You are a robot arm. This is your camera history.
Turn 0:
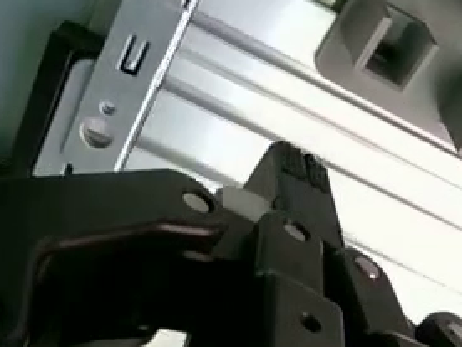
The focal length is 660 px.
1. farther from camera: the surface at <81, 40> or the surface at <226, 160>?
The surface at <226, 160>
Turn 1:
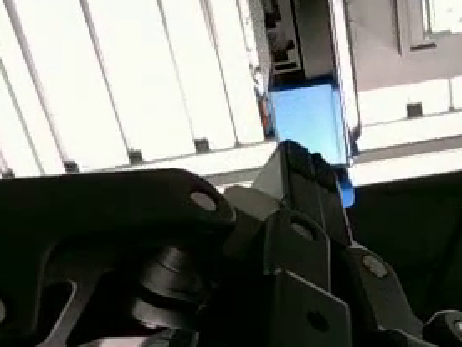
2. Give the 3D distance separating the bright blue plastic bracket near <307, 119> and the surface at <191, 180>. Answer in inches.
3.4 inches
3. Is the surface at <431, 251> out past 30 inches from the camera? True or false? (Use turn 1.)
True
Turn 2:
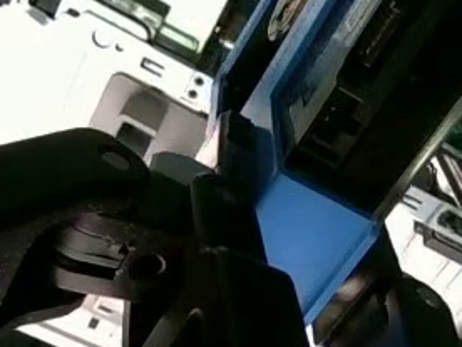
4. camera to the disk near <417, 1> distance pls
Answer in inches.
4.9 inches
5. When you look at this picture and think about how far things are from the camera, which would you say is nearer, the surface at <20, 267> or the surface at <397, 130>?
The surface at <20, 267>
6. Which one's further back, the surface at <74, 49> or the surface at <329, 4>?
The surface at <74, 49>
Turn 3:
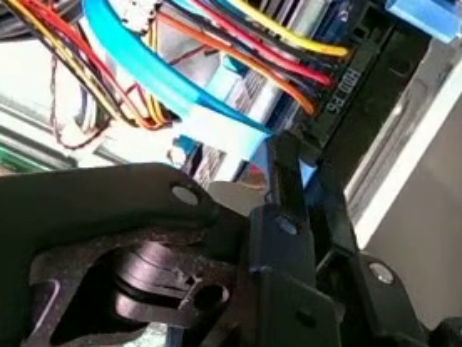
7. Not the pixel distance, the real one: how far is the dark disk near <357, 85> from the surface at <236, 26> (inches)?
1.2 inches
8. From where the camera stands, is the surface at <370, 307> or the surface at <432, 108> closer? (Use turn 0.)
The surface at <370, 307>
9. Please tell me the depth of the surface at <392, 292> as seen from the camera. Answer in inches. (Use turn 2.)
5.0 inches
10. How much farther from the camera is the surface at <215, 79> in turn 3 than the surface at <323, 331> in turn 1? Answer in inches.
5.6 inches
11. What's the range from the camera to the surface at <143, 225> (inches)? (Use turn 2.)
4.3 inches
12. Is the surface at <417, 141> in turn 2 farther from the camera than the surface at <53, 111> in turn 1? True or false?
False
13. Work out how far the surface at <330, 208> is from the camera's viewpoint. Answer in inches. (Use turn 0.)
5.6 inches
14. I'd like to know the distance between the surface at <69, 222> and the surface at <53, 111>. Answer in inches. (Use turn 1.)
11.7 inches
